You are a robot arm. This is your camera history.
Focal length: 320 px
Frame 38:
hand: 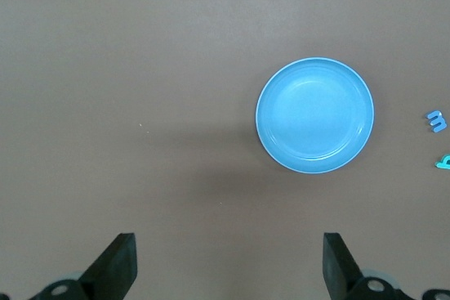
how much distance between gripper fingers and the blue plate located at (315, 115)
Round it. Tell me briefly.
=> roughly 16 in
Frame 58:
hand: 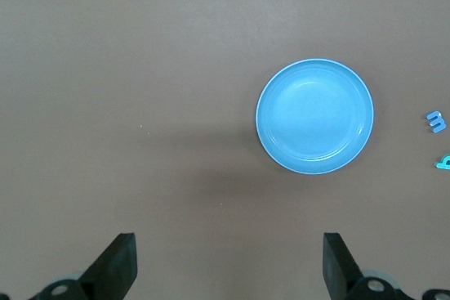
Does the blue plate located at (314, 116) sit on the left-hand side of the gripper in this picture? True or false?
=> false
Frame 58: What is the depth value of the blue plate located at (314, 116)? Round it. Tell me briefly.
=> It's 21 in away.
